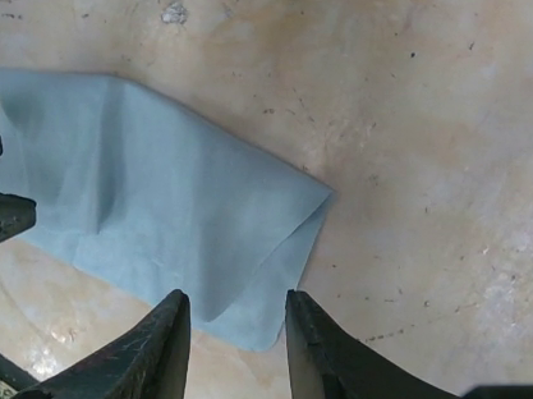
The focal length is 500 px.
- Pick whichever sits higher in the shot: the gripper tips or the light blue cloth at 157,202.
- the light blue cloth at 157,202
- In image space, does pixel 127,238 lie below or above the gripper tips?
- above
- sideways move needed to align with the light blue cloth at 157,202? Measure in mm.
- 31 millimetres left
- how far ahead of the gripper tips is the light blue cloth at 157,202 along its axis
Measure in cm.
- around 4.8 centimetres
